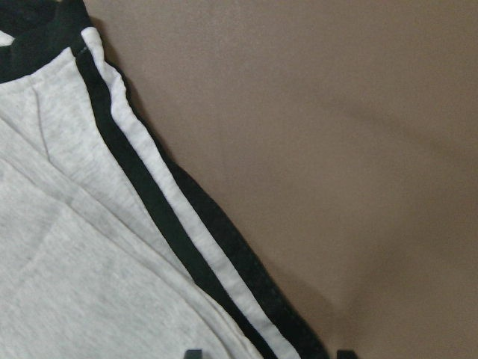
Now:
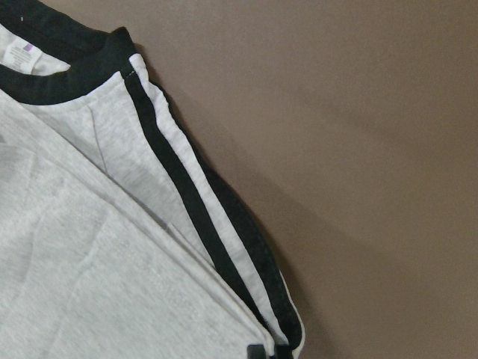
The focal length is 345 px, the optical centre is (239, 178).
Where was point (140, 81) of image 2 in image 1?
[94, 61]
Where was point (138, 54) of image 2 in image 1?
[93, 28]
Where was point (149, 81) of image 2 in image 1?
[105, 60]
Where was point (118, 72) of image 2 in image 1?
[68, 49]
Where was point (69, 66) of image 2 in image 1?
[13, 39]
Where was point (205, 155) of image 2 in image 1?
[169, 152]
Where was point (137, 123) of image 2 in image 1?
[88, 111]
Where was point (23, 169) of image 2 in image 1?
out of view
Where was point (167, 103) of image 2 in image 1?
[125, 88]
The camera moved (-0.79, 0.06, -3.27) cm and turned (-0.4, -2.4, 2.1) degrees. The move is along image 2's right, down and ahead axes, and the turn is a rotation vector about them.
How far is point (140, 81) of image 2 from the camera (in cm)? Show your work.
In image 1: (94, 61)
Lens distortion: small
Without the rotation = (94, 61) rotated by (0.4, 2.4, -2.1) degrees = (106, 65)
Shift in x = 106 - 140 = -34 px
Pixels from centre = 106 - 239 = -133 px
Depth = (focal length * move right - pixels from centre * move ahead) / shift = (345 * (-0.79) - (-133) * (-3.27)) / (-34) = (-272.55 - 434.91) / (-34) = -707.46 / (-34) = 20.8 cm
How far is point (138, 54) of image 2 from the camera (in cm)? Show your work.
In image 1: (93, 28)
Lens distortion: small
Without the rotation = (93, 28) rotated by (0.4, 2.4, -2.1) degrees = (104, 33)
Shift in x = 104 - 138 = -34 px
Pixels from centre = 104 - 239 = -135 px
Depth = (focal length * move right - pixels from centre * move ahead) / shift = (345 * (-0.79) - (-135) * (-3.27)) / (-34) = (-272.55 - 441.45) / (-34) = -714 / (-34) = 21.0 cm
